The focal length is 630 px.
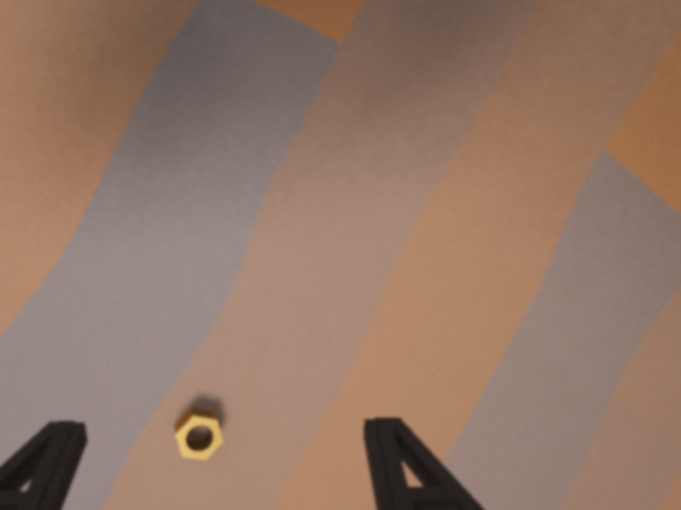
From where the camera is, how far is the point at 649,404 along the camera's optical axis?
260mm

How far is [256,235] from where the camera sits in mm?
193

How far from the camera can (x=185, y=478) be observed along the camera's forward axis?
0.654ft

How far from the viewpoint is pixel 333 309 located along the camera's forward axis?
0.21 metres

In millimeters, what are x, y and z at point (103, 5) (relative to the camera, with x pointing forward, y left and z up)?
(166, 66, 70)

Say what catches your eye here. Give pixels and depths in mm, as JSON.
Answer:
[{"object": "nut", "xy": [198, 446], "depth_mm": 195}]

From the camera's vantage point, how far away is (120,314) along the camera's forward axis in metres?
0.18

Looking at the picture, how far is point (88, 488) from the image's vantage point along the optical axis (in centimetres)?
18.9

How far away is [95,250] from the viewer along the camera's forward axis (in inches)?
6.98

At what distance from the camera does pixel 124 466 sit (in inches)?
7.55
